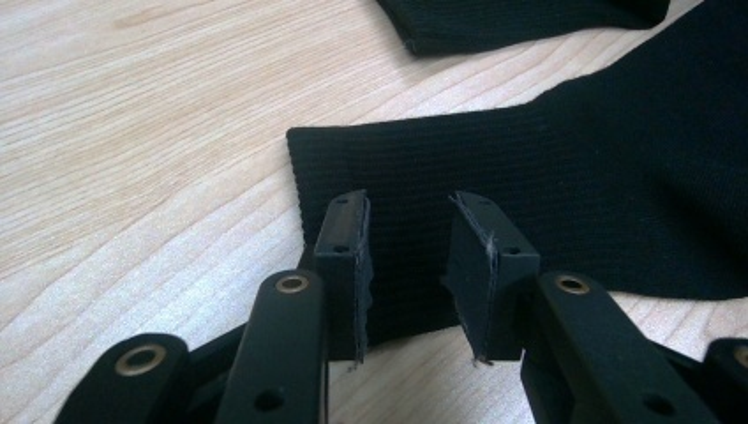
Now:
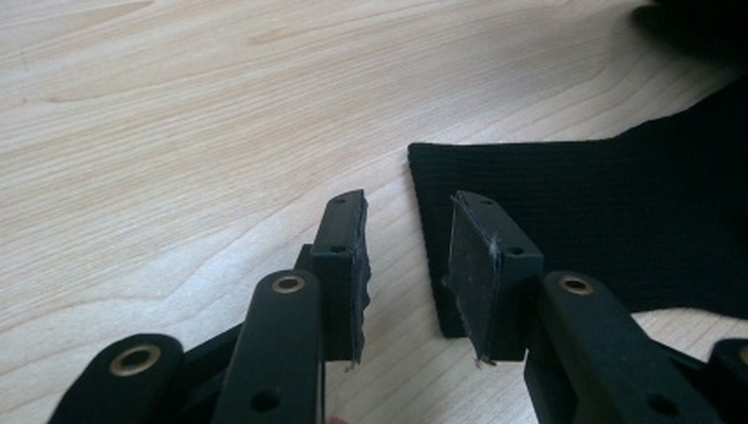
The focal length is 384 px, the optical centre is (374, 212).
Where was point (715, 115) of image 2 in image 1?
[639, 70]
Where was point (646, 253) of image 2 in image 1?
[559, 233]
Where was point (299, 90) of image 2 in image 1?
[170, 78]
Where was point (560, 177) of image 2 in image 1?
[463, 153]
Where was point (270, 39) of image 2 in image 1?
[141, 21]
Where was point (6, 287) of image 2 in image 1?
out of view
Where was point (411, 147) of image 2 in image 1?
[290, 133]
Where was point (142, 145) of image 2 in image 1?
out of view
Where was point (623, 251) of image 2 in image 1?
[533, 233]
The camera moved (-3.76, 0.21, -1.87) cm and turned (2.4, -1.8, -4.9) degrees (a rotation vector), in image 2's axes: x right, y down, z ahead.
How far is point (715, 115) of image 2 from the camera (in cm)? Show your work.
Same point in image 1: (639, 70)
Lens distortion: small
Without the rotation = (639, 70) rotated by (-2.4, 1.8, 4.9) degrees = (664, 109)
Disparity in x = 664 − 715 = -51 px
Pixels from centre = 664 − 374 = 290 px
Depth = (focal length × move right − pixels from centre × move ahead) / disparity = (384 × (-3.76) − 290 × (-1.87)) / (-51) = (-1443.84 − (-542.3)) / (-51) = -901.54 / (-51) = 17.7 cm
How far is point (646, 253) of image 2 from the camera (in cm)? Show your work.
Same point in image 1: (559, 233)
Lens distortion: small
Without the rotation = (559, 233) rotated by (-2.4, 1.8, 4.9) degrees = (572, 266)
Disparity in x = 572 − 646 = -74 px
Pixels from centre = 572 − 374 = 198 px
Depth = (focal length × move right − pixels from centre × move ahead) / disparity = (384 × (-3.76) − 198 × (-1.87)) / (-74) = (-1443.84 − (-370.26)) / (-74) = -1073.58 / (-74) = 14.5 cm
